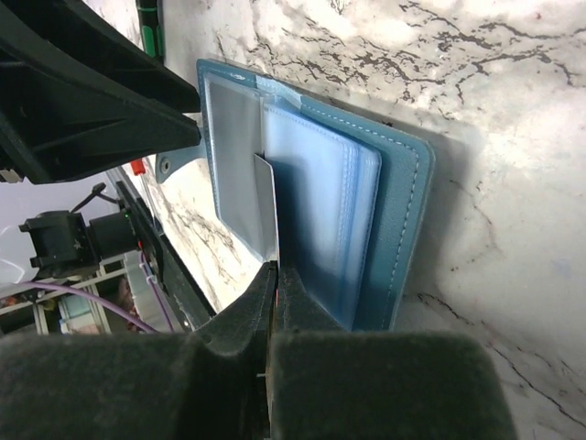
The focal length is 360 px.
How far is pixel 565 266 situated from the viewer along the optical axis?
83 millimetres

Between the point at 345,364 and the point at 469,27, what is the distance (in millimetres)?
87

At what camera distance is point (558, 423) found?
9.6 centimetres

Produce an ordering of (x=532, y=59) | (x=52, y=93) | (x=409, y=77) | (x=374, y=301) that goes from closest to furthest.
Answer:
1. (x=532, y=59)
2. (x=409, y=77)
3. (x=374, y=301)
4. (x=52, y=93)

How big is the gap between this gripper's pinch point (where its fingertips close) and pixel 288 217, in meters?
0.02

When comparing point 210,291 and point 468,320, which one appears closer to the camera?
point 468,320

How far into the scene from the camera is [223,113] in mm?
184

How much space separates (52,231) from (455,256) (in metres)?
0.51

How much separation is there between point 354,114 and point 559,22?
5.6 cm

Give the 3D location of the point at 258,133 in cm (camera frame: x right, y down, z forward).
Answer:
(-1.7, -4.0, 16.1)

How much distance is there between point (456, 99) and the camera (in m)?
0.09

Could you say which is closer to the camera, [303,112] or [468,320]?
[468,320]

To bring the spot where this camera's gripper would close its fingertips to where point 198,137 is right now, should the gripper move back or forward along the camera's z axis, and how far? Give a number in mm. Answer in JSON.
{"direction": "forward", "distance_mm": 50}

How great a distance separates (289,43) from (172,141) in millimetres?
91

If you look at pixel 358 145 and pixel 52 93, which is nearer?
pixel 358 145

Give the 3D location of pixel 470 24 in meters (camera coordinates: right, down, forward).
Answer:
(0.041, -0.047, 0.084)

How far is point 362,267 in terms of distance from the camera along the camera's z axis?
0.12m

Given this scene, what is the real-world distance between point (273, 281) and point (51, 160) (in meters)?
0.14

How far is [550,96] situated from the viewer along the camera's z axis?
7.5 centimetres

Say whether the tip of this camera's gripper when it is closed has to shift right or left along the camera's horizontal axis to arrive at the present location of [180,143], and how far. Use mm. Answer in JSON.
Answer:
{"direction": "left", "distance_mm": 58}

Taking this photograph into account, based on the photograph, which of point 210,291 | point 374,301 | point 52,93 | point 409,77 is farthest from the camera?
point 210,291

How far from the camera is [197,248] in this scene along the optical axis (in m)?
0.34

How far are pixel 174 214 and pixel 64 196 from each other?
0.52 m

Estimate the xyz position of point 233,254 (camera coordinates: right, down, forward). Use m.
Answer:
(-0.045, 0.023, 0.259)

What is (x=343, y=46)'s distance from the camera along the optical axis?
0.386 ft

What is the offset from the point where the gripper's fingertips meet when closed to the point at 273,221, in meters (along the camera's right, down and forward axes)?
(-0.004, -0.020, 0.009)

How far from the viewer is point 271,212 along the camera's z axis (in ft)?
0.52
